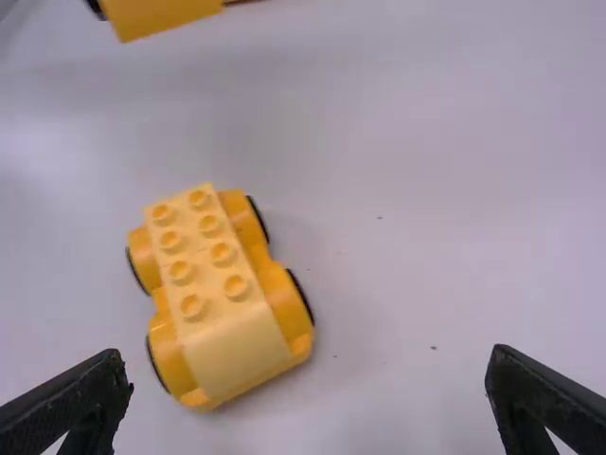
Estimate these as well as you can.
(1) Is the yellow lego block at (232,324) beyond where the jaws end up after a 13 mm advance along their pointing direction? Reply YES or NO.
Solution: YES
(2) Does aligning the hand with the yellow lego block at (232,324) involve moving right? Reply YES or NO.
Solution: NO
